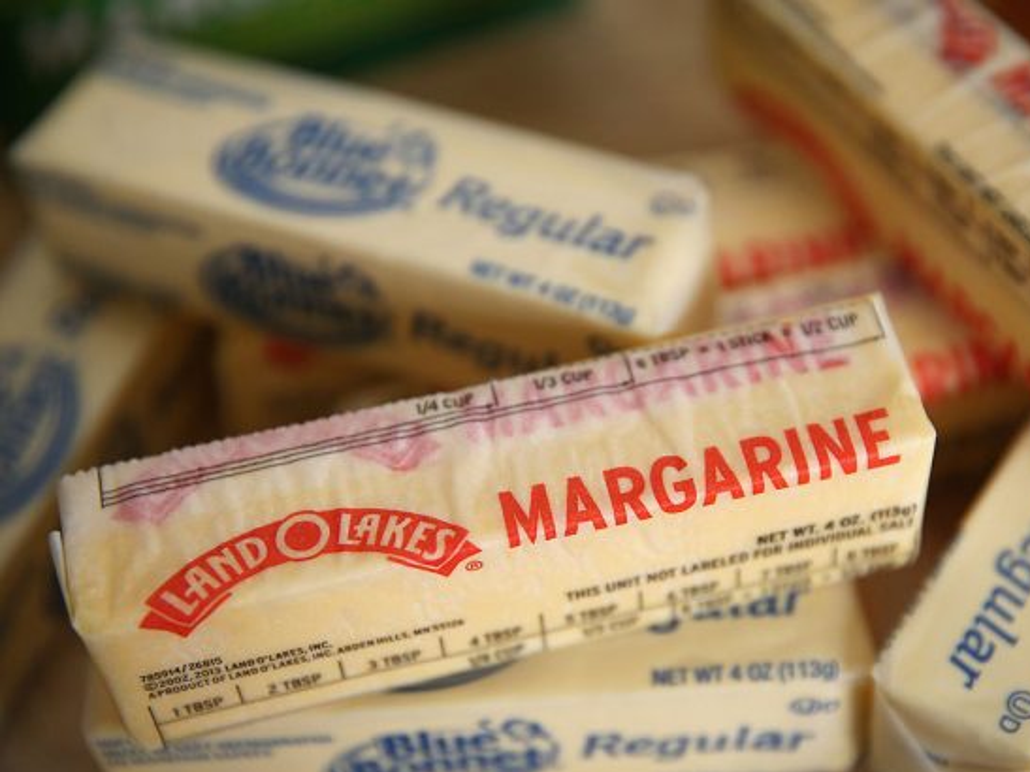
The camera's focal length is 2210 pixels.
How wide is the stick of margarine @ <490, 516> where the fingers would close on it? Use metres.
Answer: Close to 0.037m.
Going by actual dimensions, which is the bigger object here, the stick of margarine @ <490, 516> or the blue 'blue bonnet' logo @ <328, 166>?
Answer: The bigger one is the stick of margarine.
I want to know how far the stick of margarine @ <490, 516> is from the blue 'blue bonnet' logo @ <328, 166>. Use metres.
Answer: It comes to 0.080m.
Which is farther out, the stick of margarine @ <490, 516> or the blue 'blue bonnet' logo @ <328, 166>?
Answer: The blue 'blue bonnet' logo lies farther out.
